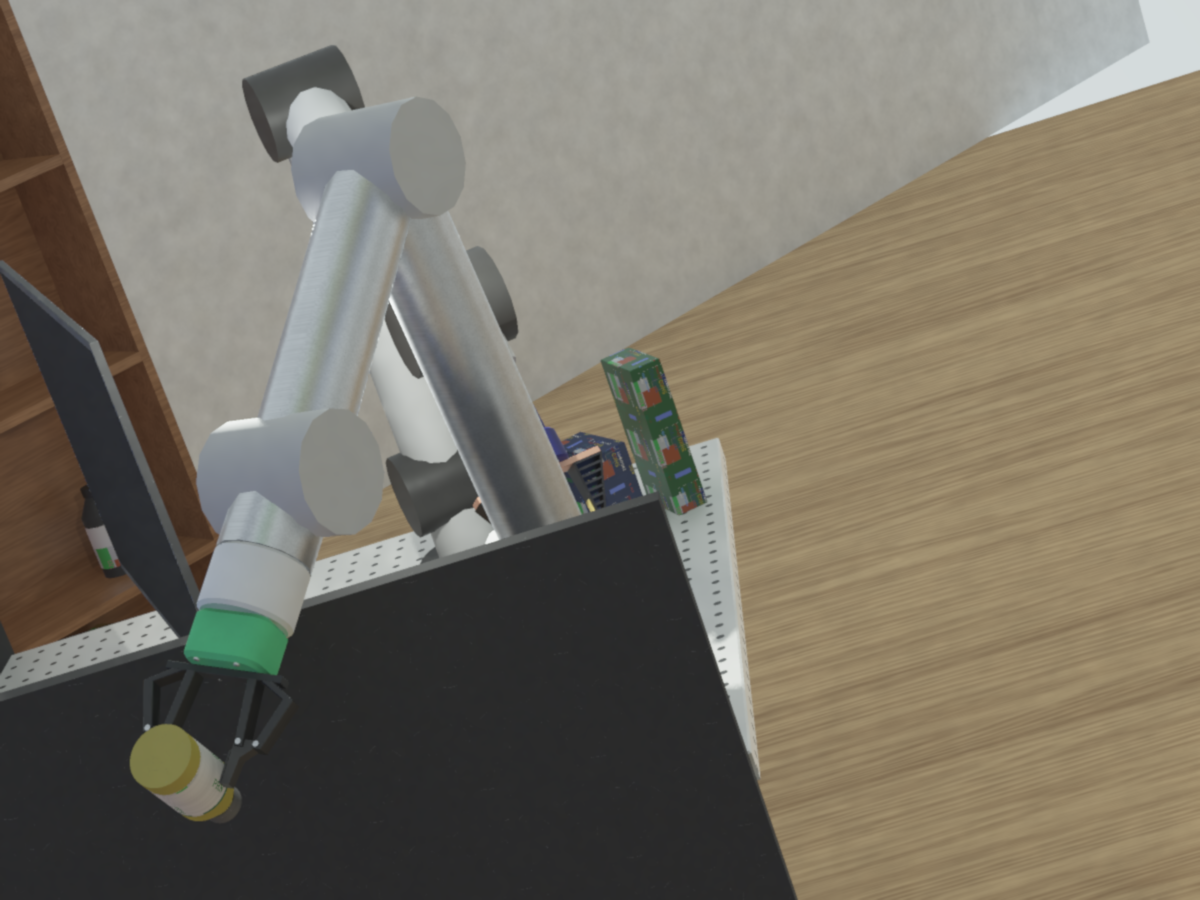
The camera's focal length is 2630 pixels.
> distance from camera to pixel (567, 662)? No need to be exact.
206 centimeters.
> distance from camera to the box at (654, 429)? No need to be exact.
283 centimeters.
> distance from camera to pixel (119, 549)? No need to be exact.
294 centimeters.
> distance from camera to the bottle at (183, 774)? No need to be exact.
186 centimeters.
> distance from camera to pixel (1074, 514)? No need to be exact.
441 centimeters.
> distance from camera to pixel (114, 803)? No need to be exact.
210 centimeters.
